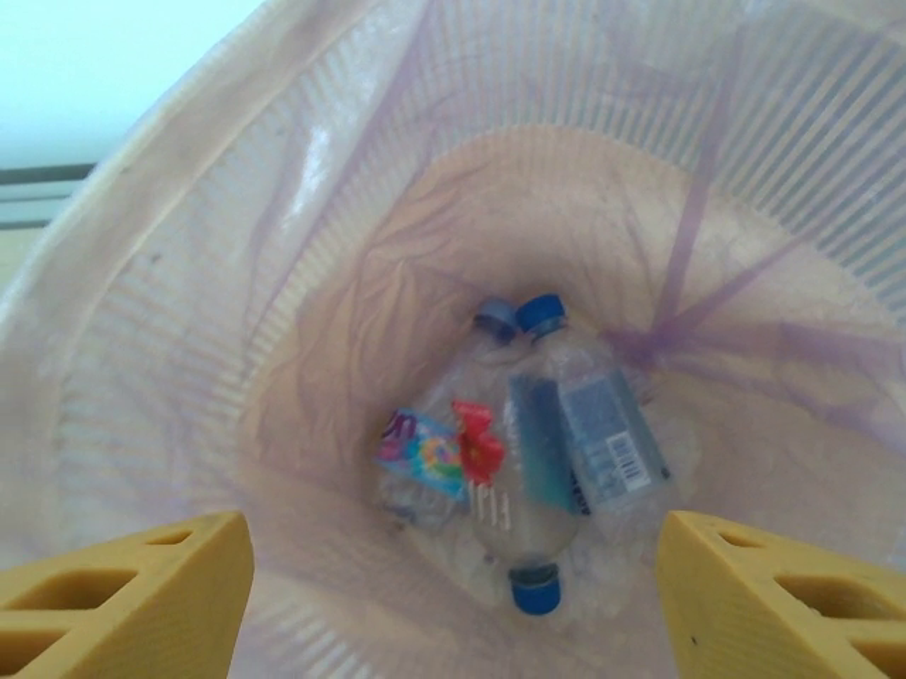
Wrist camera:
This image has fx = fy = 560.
If the picture were mirrored top-to-bottom, would the blue cap located at (535, 586) then sit nearer the bottom edge than the blue-capped bottle located at (620, 470)? no
Suppose the image is mirrored across its horizontal midline. Is the blue-capped bottle located at (620, 470) then right or left of centre? right
